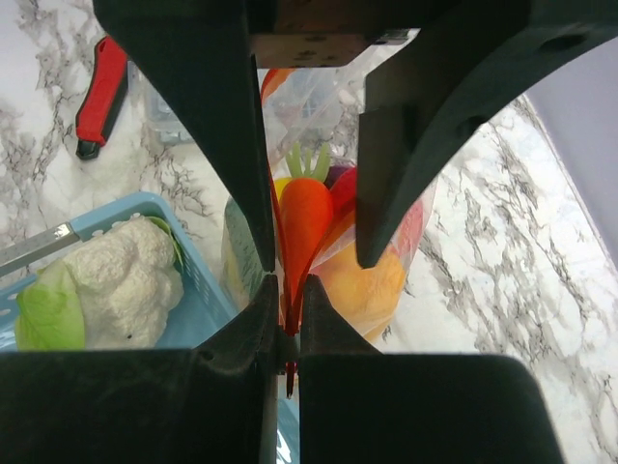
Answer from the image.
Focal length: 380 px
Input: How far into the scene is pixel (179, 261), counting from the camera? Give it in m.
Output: 0.297 m.
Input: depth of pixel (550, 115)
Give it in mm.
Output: 540 mm.
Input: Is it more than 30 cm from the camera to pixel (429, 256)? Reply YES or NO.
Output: YES.
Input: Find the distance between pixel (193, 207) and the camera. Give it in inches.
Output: 15.0 in.
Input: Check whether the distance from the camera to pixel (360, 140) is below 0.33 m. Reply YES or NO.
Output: YES.
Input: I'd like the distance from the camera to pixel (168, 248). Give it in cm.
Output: 28.2 cm.
